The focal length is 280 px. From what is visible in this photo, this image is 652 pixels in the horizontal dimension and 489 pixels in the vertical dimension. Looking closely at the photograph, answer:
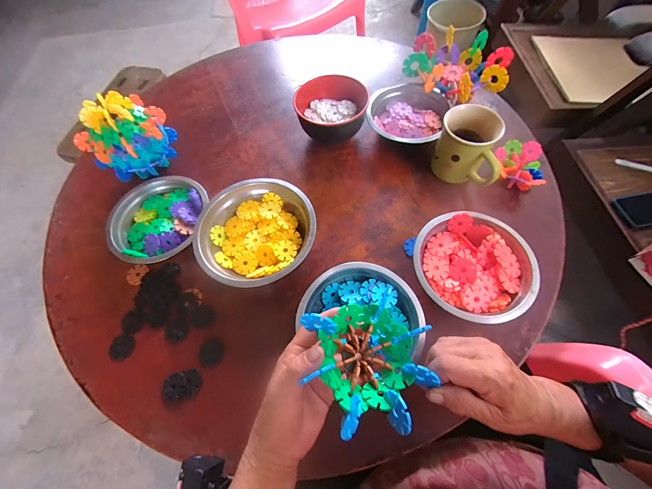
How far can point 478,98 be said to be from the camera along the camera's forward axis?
0.535 meters

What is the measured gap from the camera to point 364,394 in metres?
0.246

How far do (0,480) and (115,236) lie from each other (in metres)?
0.889

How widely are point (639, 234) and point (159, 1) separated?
88.00 inches

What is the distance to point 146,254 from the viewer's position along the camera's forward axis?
400 millimetres

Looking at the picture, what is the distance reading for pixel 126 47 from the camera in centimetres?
147.2

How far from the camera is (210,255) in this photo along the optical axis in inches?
15.35

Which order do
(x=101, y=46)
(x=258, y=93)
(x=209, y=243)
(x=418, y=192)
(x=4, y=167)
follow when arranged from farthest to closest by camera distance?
(x=101, y=46) > (x=4, y=167) > (x=258, y=93) > (x=418, y=192) > (x=209, y=243)

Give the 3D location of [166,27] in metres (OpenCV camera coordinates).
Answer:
(-0.858, -1.170, 1.533)

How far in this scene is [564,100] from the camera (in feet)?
2.583

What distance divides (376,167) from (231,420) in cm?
41.6

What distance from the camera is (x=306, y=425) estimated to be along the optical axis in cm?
25.9

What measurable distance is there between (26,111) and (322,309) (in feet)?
5.741

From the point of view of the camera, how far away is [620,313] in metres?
0.637

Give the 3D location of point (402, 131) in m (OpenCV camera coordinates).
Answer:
(0.128, -0.190, 0.479)

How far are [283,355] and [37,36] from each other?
219.4cm

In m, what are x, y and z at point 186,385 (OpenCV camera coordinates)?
(-0.169, 0.171, 0.346)

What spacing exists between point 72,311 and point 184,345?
17.5cm

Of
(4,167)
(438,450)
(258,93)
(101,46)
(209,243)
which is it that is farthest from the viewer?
(101,46)

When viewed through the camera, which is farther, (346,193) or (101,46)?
(101,46)

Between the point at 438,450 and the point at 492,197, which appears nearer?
the point at 438,450

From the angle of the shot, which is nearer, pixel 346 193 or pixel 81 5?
pixel 346 193

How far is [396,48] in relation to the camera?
2.005ft
